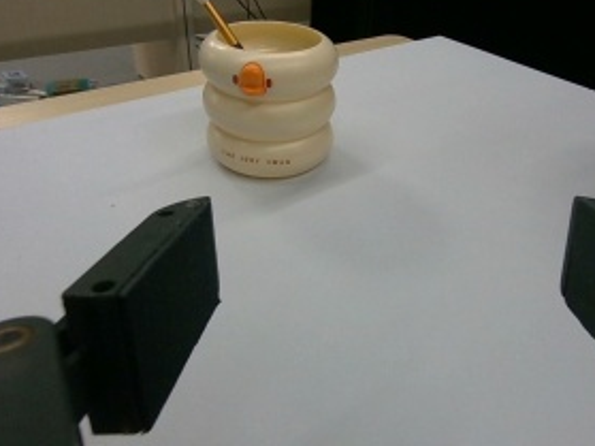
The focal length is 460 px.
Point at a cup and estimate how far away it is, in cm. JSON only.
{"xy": [267, 88], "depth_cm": 31.2}
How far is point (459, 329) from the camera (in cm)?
25.8
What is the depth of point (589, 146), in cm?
46.0
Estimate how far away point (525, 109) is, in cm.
52.2
